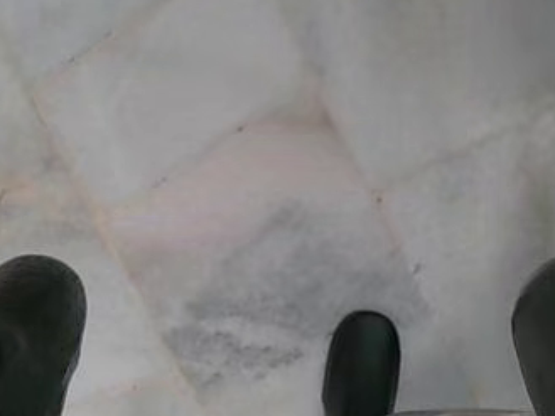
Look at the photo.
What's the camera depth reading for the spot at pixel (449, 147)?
Approximately 66.2 cm.
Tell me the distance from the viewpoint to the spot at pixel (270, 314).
It's roughly 63.6 cm from the lens.
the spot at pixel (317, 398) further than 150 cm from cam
No
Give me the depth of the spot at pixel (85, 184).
About 64.1 cm from the camera.
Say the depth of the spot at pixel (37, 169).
Its depth is about 64.1 cm.
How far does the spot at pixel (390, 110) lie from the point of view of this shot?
Around 66.2 cm.
